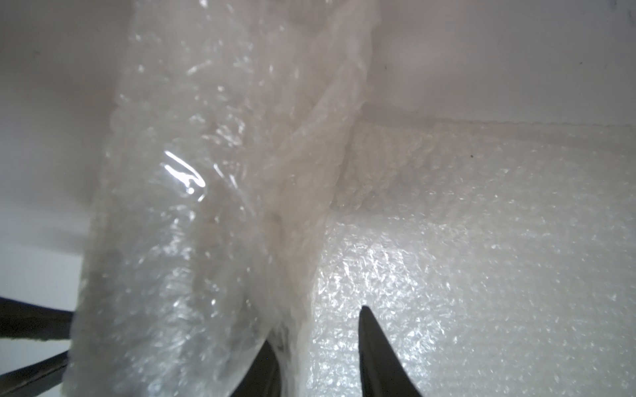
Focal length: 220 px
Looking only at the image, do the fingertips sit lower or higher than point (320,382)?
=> The fingertips are higher in the image.
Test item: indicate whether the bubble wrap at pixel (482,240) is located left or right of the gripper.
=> Right.
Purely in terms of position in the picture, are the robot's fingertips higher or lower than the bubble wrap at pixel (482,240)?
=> The robot's fingertips are lower in the picture.
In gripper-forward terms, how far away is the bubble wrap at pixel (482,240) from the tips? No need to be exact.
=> Estimated 6 centimetres.
